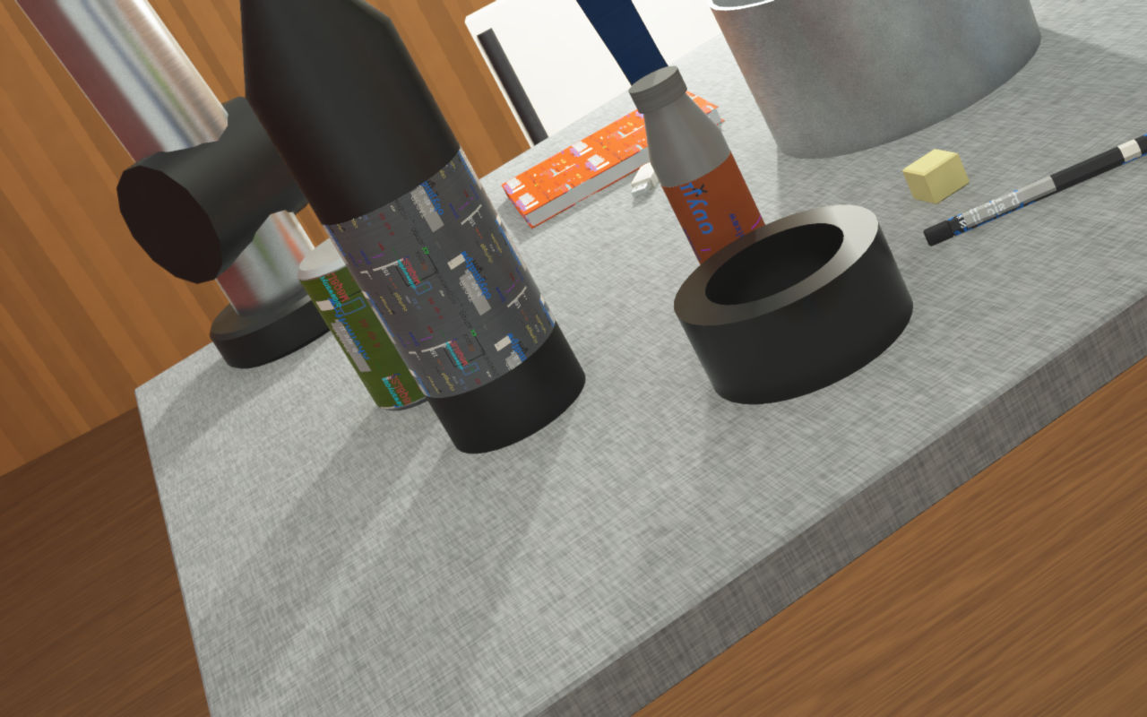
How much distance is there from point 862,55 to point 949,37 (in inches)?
2.18

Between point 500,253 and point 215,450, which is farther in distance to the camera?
point 215,450

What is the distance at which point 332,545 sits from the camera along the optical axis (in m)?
0.815

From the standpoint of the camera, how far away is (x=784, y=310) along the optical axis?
27.04 inches

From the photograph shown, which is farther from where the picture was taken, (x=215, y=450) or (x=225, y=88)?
(x=225, y=88)

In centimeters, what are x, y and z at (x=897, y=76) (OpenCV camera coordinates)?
(20.6, -17.9, 92.1)

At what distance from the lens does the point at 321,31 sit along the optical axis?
73.4 centimetres

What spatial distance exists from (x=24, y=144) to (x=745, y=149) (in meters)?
3.597

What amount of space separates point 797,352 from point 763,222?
0.148m

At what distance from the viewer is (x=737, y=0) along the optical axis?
3.449 ft

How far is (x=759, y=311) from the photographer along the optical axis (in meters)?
0.694

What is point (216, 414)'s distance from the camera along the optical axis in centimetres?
112.3

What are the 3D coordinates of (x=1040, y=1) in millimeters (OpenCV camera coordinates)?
(337, -257, 1044)

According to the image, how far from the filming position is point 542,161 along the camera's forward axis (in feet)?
4.127

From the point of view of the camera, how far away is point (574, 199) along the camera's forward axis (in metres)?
1.152

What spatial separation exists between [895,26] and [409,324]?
36.6 cm

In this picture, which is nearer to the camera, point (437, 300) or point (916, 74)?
point (437, 300)
